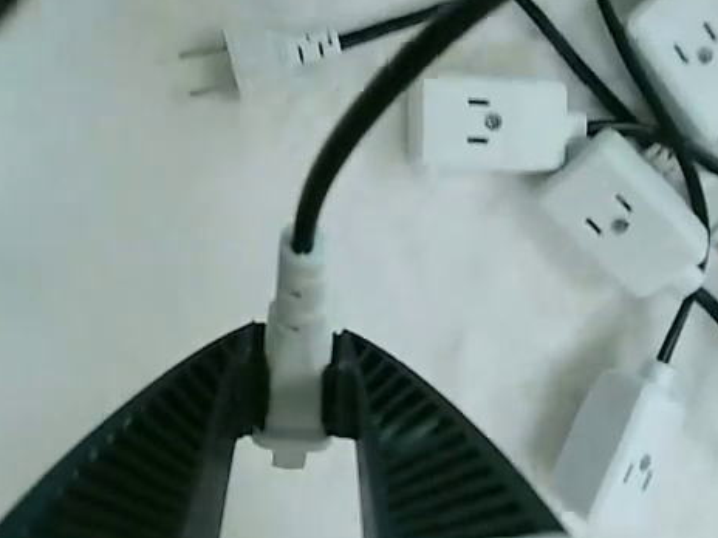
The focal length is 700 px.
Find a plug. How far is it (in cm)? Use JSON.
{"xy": [294, 297], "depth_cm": 12.1}
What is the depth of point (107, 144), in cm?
23.5
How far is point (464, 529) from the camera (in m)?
0.085
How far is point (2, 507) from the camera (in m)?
0.237
